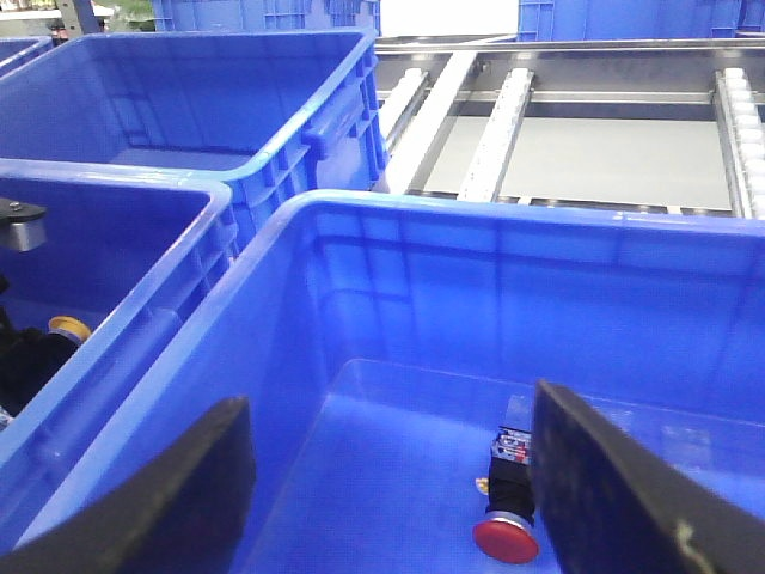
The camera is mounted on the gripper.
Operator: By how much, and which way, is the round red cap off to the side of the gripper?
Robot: Roughly 6.6 cm to the right for the round red cap.
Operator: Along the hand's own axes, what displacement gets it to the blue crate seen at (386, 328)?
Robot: Using the gripper's own axes, the move from the fingertips to the blue crate seen at (386, 328) is 0.3 cm to the right, 11.9 cm down and 29.3 cm forward.
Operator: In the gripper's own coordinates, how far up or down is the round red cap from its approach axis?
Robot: Just 18.3 cm down.
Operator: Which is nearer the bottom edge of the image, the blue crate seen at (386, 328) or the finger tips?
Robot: The finger tips are closer to the bottom edge than the blue crate seen at (386, 328).
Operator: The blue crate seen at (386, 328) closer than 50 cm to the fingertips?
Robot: Yes.
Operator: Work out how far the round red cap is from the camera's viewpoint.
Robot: Roughly 32.8 cm.
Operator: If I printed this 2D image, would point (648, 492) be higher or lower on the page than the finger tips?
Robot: In the 2D image, point (648, 492) appears lower than the finger tips.
